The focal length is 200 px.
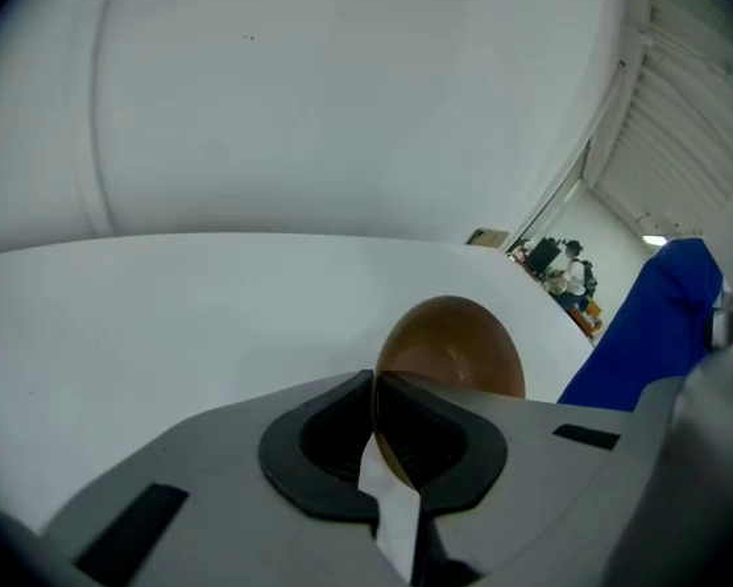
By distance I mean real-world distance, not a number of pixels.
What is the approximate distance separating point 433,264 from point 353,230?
0.627 ft

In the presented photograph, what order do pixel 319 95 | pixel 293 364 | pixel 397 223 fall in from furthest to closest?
1. pixel 397 223
2. pixel 319 95
3. pixel 293 364

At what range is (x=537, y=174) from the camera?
723 mm

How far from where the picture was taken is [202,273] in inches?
6.50

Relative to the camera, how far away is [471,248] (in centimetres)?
47.3

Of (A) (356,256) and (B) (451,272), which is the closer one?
(A) (356,256)

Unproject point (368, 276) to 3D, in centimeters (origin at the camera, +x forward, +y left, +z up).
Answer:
(25.3, -0.3, 2.2)

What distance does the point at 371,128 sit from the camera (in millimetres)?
253

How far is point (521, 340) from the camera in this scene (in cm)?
27.9

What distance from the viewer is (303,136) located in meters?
0.220

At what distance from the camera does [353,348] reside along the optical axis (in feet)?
0.588

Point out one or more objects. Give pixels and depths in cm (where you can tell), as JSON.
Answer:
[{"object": "bowl", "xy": [452, 344], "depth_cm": 14.8}, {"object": "cloth", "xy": [657, 322]}]

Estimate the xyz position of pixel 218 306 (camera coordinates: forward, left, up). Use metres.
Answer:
(0.154, 0.130, -0.014)

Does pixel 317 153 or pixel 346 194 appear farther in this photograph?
pixel 346 194

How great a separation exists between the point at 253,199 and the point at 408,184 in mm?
309

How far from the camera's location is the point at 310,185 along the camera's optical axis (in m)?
0.288

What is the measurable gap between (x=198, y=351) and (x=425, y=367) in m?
0.173

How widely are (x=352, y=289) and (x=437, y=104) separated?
0.363m
